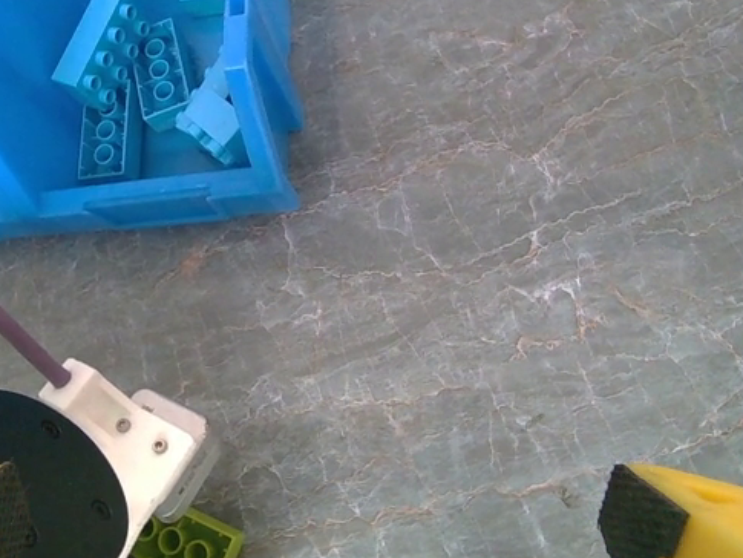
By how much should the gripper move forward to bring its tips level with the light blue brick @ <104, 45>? 30.2 cm
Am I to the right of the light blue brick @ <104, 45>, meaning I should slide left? yes
